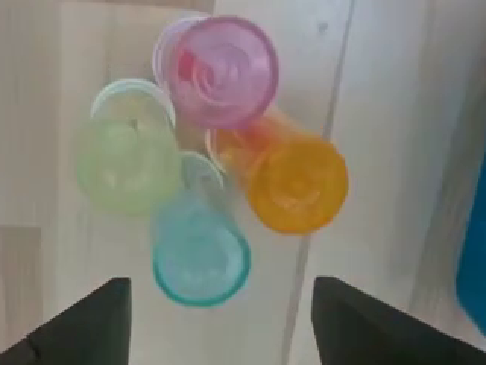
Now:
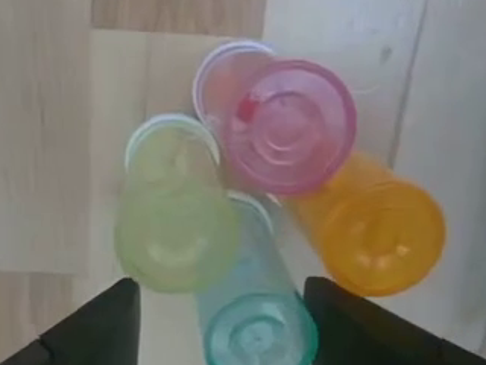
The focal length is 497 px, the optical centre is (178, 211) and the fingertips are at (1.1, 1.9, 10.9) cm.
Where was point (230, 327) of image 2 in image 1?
[174, 247]
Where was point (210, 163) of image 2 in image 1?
[166, 124]
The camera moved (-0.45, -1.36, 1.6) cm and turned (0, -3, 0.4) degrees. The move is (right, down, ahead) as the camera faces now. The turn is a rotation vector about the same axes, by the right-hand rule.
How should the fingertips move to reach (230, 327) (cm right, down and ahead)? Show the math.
Same point in image 1: (174, 247)
Lens distortion: small
Without the rotation = (174, 247) rotated by (0, 3, -0.4) degrees = (200, 247)
Parallax in y = 247 - 327 = -80 px
Pixels from centre = 247 - 211 = 36 px
Depth = (focal length * move down - pixels from centre * move ahead) / parallax = (497 * (-1.36) - 36 * 1.6) / (-80) = (-675.92 - 57.6) / (-80) = -733.52 / (-80) = 9.2 cm
Right of the camera = (x - centre x) * depth / focal length = (230 - 178) * 9.2 / 497 = 1.0 cm
Down from the camera = (y - centre y) * depth / focal length = (327 - 211) * 9.2 / 497 = 2.1 cm
From the fingertips = (right, down, depth) - fingertips = (1.0, 2.1, 9.2) - (1.1, 1.9, 10.9) = (-0.1, 0.2, -1.7) cm
Is that point where the fingertips would close? yes
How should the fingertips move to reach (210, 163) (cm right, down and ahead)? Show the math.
Same point in image 1: (166, 124)
Lens distortion: small
Without the rotation = (166, 124) rotated by (0, 3, -0.4) degrees = (191, 124)
Parallax in y = 124 - 163 = -39 px
Pixels from centre = 124 - 211 = -87 px
Depth = (focal length * move down - pixels from centre * move ahead) / parallax = (497 * (-1.36) - (-87) * 1.6) / (-39) = (-675.92 - (-139.2)) / (-39) = -536.72 / (-39) = 13.8 cm
Right of the camera = (x - centre x) * depth / focal length = (210 - 178) * 13.8 / 497 = 0.9 cm
Down from the camera = (y - centre y) * depth / focal length = (163 - 211) * 13.8 / 497 = -1.3 cm
From the fingertips = (right, down, depth) - fingertips = (0.9, -1.3, 13.8) - (1.1, 1.9, 10.9) = (-0.2, -3.2, 2.9) cm
Is that point where the fingertips would close? no
